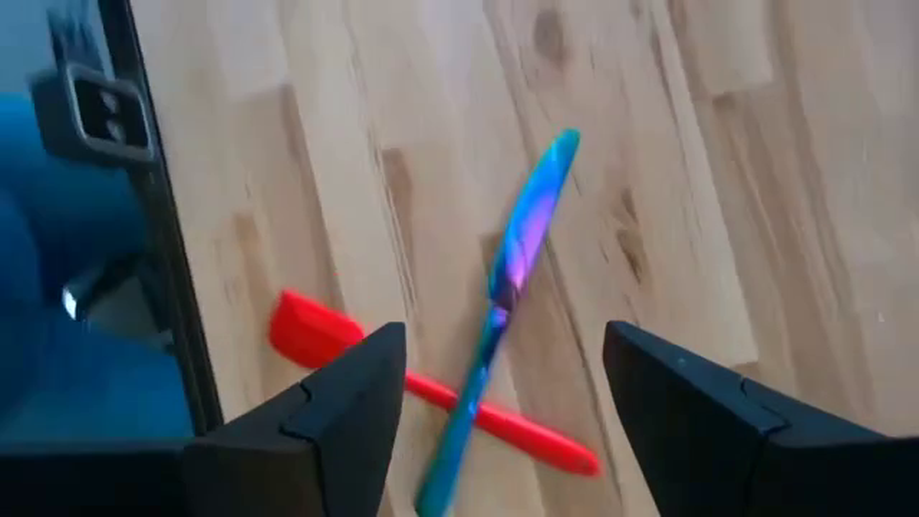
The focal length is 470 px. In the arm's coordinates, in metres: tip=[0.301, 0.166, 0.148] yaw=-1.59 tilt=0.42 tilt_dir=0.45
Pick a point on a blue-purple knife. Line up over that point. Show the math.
Blue-purple knife: at (520, 259)
Going straight down, the gripper lands at: (542, 294)
Offset right in the image ≈ -0.011 m
Offset up in the image ≈ 0.020 m
Image right, in the arm's axes = (cos(yaw), sin(yaw)) = (cos(-1.59), sin(-1.59)) = (-0.019, -1.000)
Image up, in the arm's axes = (-sin(yaw), cos(yaw)) = (1.000, -0.019)
Move = offset right × image right + offset up × image up = -0.011 × (-0.019, -1.000) + 0.020 × (1.000, -0.019) = (0.020, 0.011) m
New position = tip + move = (0.301, 0.166) + (0.020, 0.011) = (0.321, 0.177) m
Length of the move = √(0.020² + 0.011²) = 0.023 m
Lined up before the move (within 0.02 m)? 0.023 ≥ 0.02, so no
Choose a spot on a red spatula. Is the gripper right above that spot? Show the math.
Red spatula: at (309, 333)
Going straight down, the gripper lands at: (542, 294)
Offset right in the image ≈ -0.137 m
Offset up in the image ≈ -0.026 m
Image right, in the arm's axes = (cos(yaw), sin(yaw)) = (cos(-1.59), sin(-1.59)) = (-0.019, -1.000)
Image up, in the arm's axes = (-sin(yaw), cos(yaw)) = (1.000, -0.019)
Move = offset right × image right + offset up × image up = -0.137 × (-0.019, -1.000) + (-0.026) × (1.000, -0.019) = (-0.023, 0.137) m
New position = tip + move = (0.301, 0.166) + (-0.023, 0.137) = (0.278, 0.303) m
Length of the move = √((-0.023)² + 0.137²) = 0.139 m
Lined up (within 0.02 m)? 0.139 ≥ 0.02, so no
